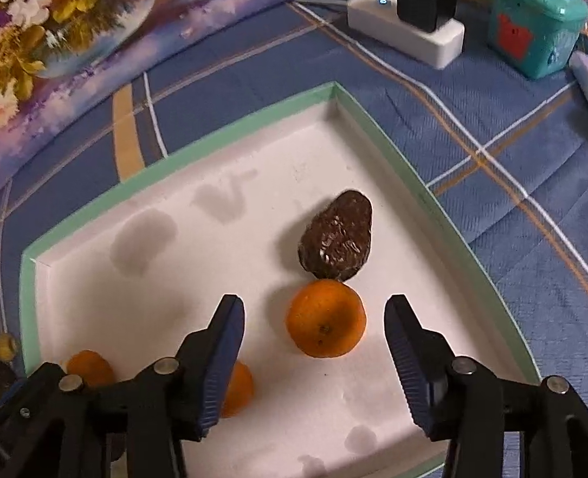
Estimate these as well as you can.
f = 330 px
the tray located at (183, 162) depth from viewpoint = 0.219 metres
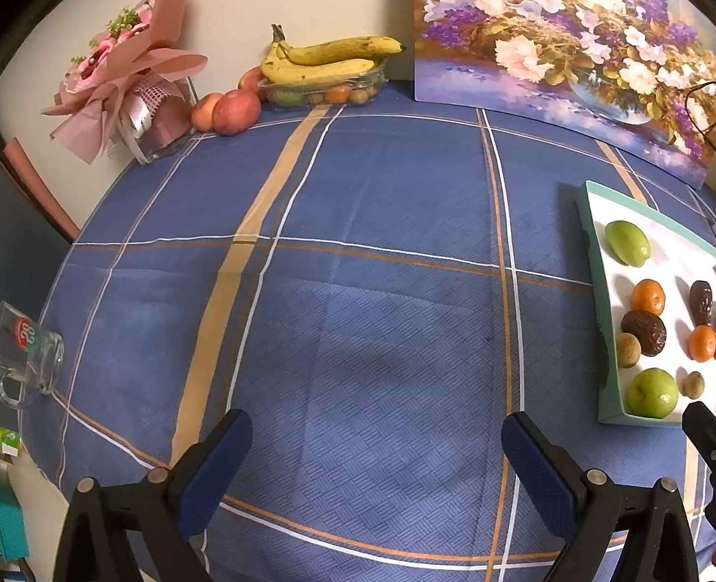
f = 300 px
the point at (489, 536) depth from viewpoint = 0.122 metres
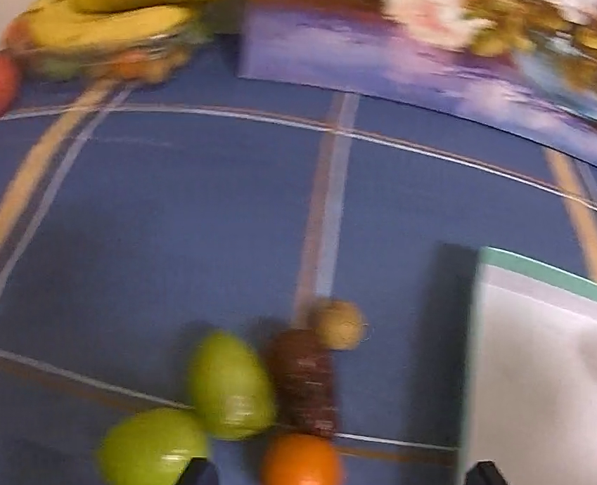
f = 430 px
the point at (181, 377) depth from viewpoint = 0.201 metres
